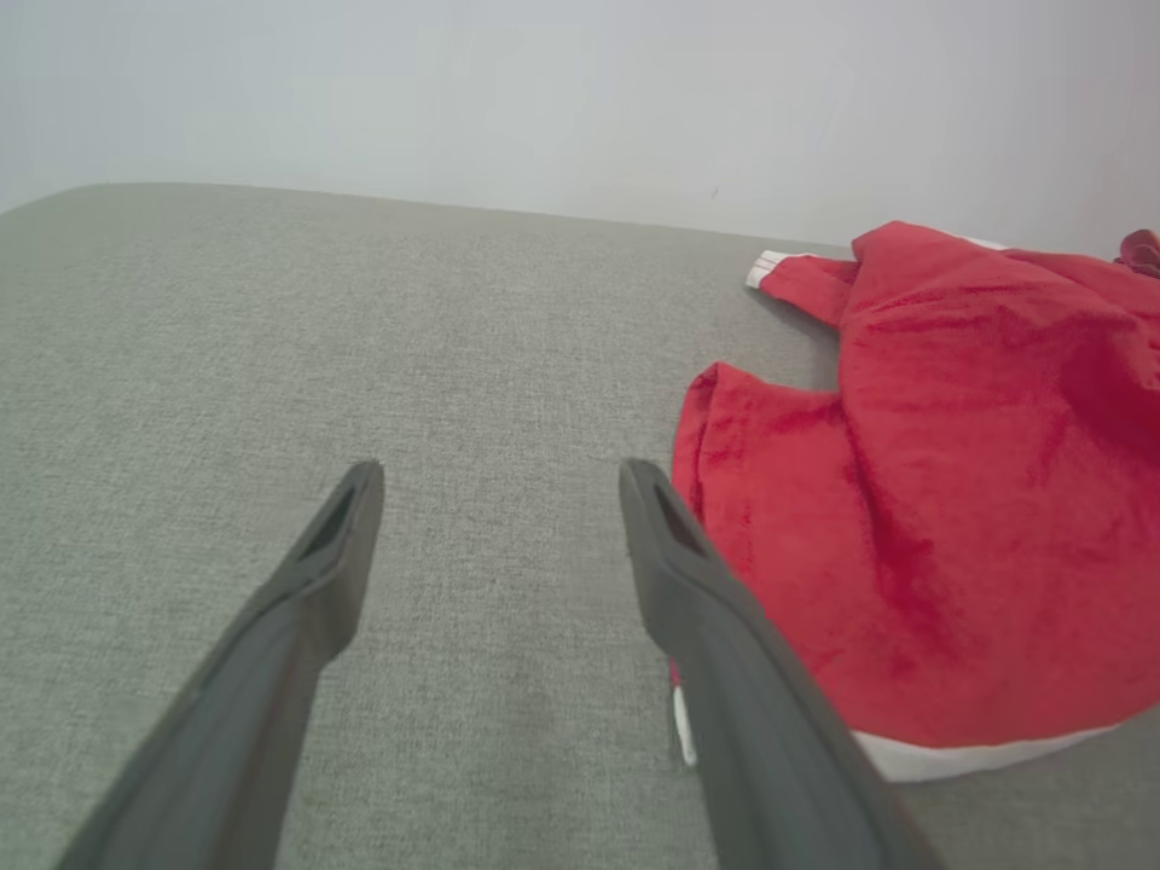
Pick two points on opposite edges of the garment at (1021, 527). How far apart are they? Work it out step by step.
Physical size ~ 22.4 cm
Edges: (858, 238), (1128, 717)
Size in pixels = sqrt((1128 - 858)**2 + (717 - 238)**2) = 550 px
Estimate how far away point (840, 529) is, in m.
0.20
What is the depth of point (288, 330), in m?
0.27
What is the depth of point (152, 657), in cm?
16.7
